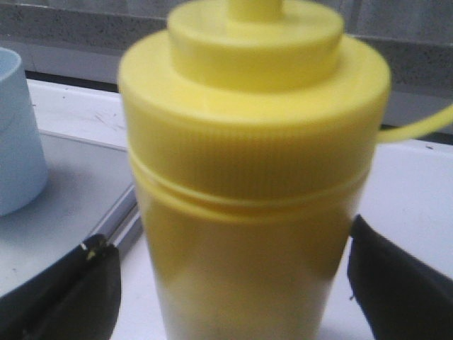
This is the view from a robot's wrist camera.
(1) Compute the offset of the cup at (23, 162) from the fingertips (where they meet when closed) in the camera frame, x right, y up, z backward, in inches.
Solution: [-4.7, 1.2, -3.4]
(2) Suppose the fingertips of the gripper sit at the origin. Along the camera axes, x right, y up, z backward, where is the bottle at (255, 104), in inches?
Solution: [0.1, 1.7, 1.9]
